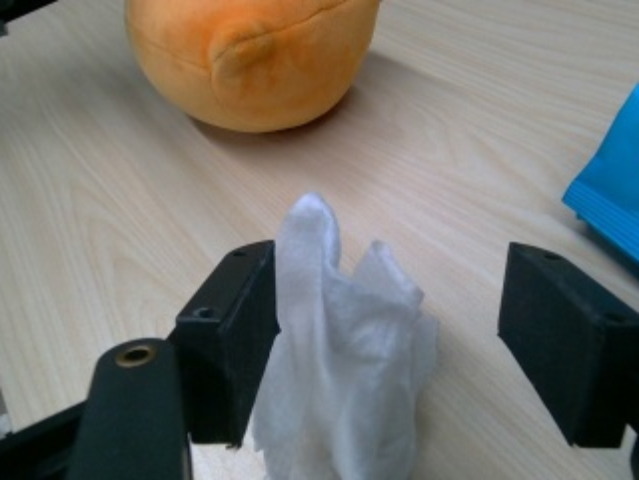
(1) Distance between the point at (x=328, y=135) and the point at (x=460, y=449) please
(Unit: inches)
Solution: about 7.3 inches
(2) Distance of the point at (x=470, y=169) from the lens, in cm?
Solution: about 22.1 centimetres
